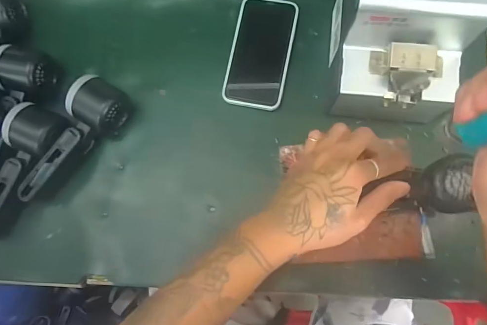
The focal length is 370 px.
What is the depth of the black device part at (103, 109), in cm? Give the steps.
Edge pixels: (69, 86), (126, 124)
Real size ≈ 8.2 cm
Apparent size = √((126 − 69)² + (124 − 86)²) = 69 px
Depth = focal length × real size ÷ apparent size = 370 × 8.2 ÷ 69 = 44.0 cm
